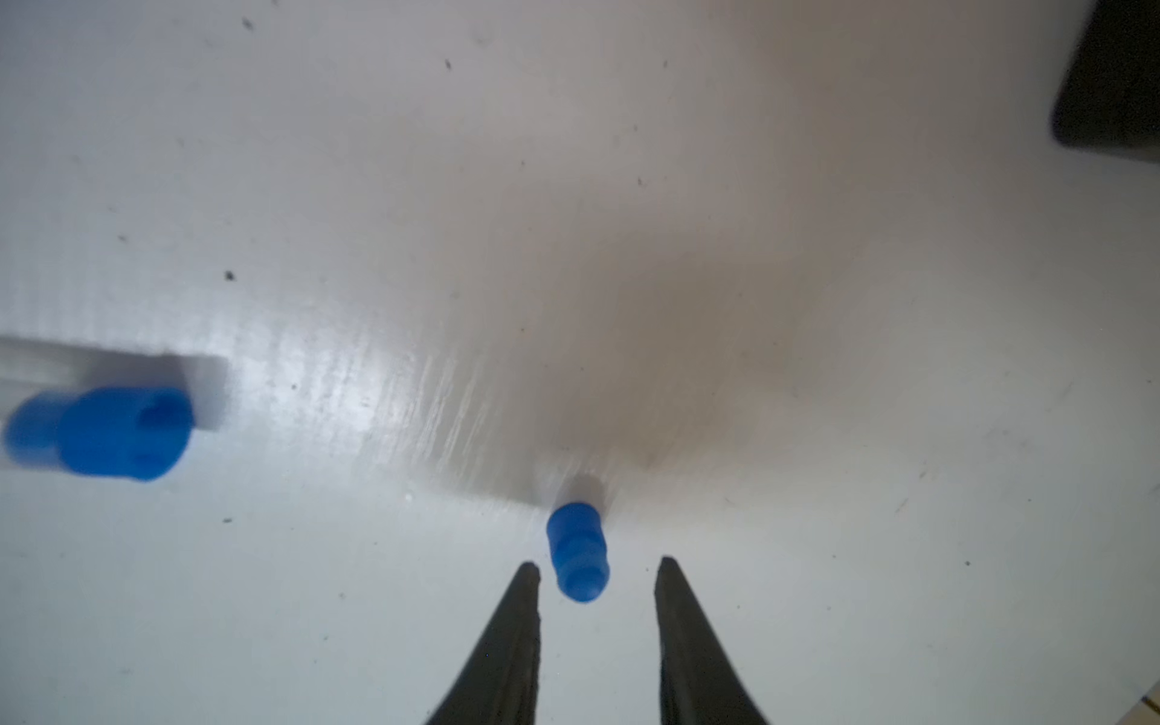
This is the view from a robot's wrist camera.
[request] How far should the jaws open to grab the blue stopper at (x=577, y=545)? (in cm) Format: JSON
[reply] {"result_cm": 1.5}
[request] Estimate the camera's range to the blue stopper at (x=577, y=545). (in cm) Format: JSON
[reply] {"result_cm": 10.8}
